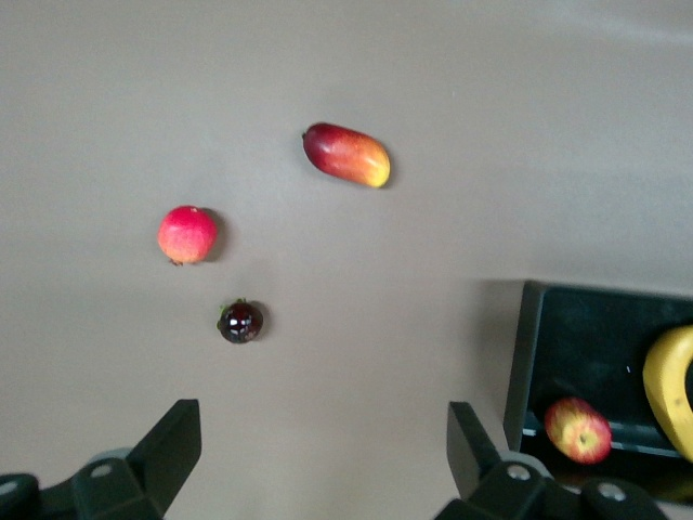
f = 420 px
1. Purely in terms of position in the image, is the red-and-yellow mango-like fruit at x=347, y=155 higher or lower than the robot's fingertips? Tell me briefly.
The red-and-yellow mango-like fruit at x=347, y=155 is higher in the image.
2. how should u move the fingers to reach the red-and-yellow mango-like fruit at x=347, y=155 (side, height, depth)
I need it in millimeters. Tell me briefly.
I'd say 6mm to the right, 167mm up and 380mm forward.
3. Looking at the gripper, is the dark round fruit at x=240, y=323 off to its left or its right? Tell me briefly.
Easy: left.
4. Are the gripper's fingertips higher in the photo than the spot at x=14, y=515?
Yes.
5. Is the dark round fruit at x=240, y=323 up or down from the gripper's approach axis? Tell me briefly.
Move the gripper down.
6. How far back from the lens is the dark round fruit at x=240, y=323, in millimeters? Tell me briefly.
About 582mm from the camera.
